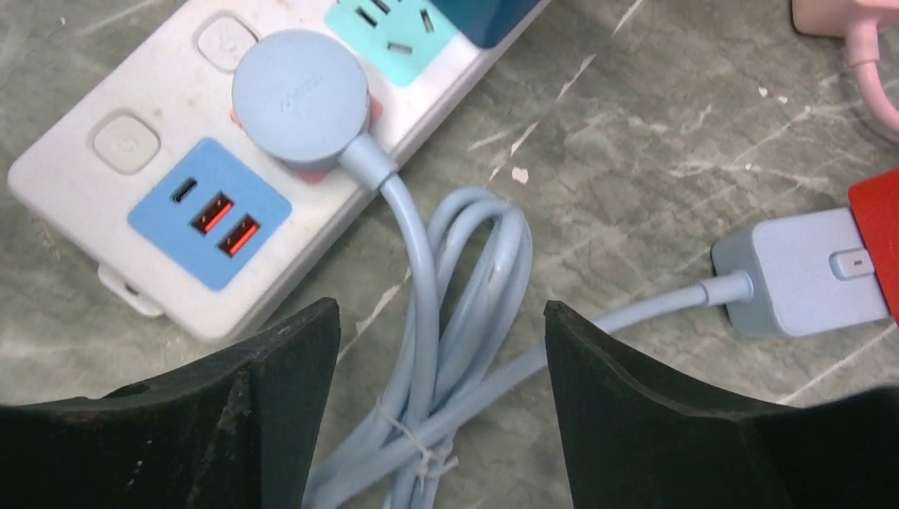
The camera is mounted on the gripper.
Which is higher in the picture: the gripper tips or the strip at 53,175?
the strip at 53,175
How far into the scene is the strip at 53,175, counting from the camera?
12.8 centimetres
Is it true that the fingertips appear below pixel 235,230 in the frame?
yes
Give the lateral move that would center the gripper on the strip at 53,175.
left: 10.8 centimetres
